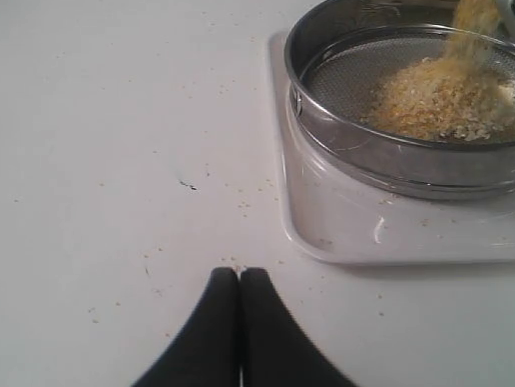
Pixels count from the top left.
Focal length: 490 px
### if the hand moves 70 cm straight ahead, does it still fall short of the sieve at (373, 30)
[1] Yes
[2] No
2

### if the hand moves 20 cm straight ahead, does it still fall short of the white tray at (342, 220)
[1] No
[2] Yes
1

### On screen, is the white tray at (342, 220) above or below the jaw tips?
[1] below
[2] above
2

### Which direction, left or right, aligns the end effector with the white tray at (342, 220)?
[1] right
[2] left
1

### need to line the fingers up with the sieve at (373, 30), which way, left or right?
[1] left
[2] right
2

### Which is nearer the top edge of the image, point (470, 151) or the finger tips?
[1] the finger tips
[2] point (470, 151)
2

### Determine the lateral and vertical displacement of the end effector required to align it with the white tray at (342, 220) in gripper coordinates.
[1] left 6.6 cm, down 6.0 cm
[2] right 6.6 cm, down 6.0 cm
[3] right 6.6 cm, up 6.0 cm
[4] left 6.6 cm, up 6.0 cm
2

